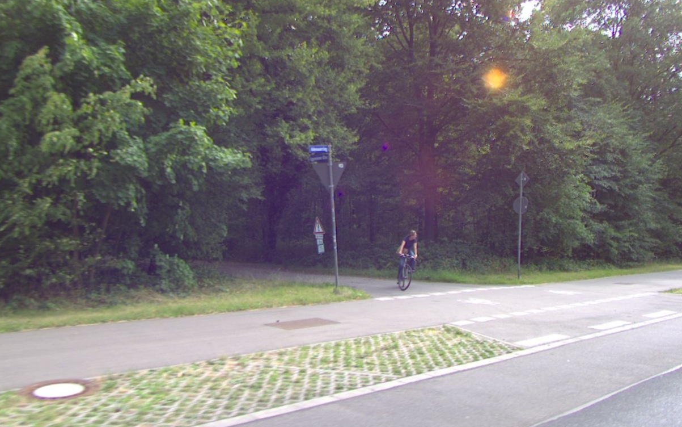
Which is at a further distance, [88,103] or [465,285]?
[465,285]

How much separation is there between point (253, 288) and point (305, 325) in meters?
4.89

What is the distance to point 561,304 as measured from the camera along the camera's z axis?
13.2m

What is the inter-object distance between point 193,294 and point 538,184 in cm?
1667

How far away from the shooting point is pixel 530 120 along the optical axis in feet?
68.0

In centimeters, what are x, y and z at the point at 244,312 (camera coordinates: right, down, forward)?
(-183, 179, 1038)

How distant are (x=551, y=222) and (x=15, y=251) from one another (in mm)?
20743

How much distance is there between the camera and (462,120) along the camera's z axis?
2466 centimetres

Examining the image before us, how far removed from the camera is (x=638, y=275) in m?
23.9

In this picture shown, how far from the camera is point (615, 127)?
93.7 ft

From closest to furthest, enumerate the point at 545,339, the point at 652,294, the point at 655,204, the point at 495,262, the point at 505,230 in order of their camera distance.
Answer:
1. the point at 545,339
2. the point at 652,294
3. the point at 495,262
4. the point at 505,230
5. the point at 655,204

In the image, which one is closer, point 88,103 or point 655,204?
point 88,103

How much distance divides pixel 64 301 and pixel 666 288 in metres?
16.9

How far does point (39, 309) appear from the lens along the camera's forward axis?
9569mm

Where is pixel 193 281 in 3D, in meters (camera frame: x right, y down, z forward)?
(-3.35, 1.50, 12.49)

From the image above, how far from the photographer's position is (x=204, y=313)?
1019cm

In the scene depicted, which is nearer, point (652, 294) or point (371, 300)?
point (371, 300)

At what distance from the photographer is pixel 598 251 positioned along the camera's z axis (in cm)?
3218

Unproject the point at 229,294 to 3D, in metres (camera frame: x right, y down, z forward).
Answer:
(-2.44, 1.71, 12.05)

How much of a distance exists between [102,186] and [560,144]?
64.0ft

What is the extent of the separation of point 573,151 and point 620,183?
2489mm

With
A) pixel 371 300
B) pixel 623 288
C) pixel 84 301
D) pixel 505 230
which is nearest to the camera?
pixel 84 301

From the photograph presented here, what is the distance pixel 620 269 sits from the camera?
2562 centimetres
